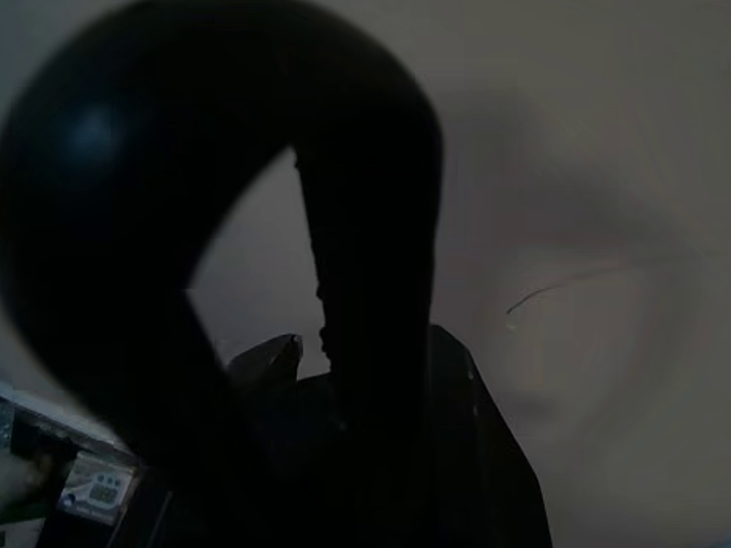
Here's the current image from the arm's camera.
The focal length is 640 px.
(1) Distance of point (442,420) from the lens, in inches?
Solution: The depth of point (442,420) is 3 in.
(2) Tell me how far into the scene point (283,351) sits, measured from the camera. (in inches)
Solution: The camera's distance to point (283,351) comes out to 4 in.
(3) I need to know: is point (90,381) nearer the camera than point (528,256) is? (Y/N)
Solution: Y
(4) depth of point (581,401)
(in inches)
Solution: Seen from the camera, point (581,401) lies at a depth of 9 in.
(5) Let me check the distance from point (581,401) to point (90,381). (in inches)
Solution: Measured point to point, point (581,401) and point (90,381) are 8 in apart.
(6) is point (536,544) further away than 2 in from cam
(Y/N)
Solution: Y
(7) Work out how far point (436,409) is from the camera's viewpoint. (in inches)
Solution: Along the camera's viewing axis, point (436,409) is 3 in out.
